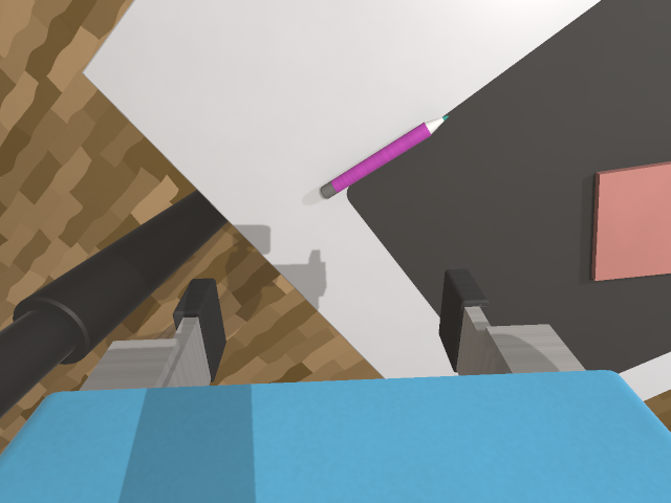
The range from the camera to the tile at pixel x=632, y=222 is 35 cm.
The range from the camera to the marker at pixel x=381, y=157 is 35 cm.
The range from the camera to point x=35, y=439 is 5 cm.
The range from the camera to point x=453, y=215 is 37 cm.
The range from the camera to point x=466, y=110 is 34 cm.
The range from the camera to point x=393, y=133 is 35 cm.
